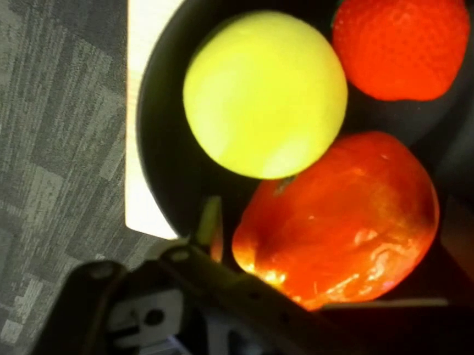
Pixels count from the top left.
From the lens, the shiny red pepper at pixel column 343, row 225 is about 14.2cm away.
Width-wise, the yellow ball at pixel column 265, row 95 comes in at 5.6cm.
Looking through the camera, the red strawberry at pixel column 401, row 50 is about 13.0cm away.
The yellow ball at pixel column 265, row 95 lies at roughly 12.7cm from the camera.
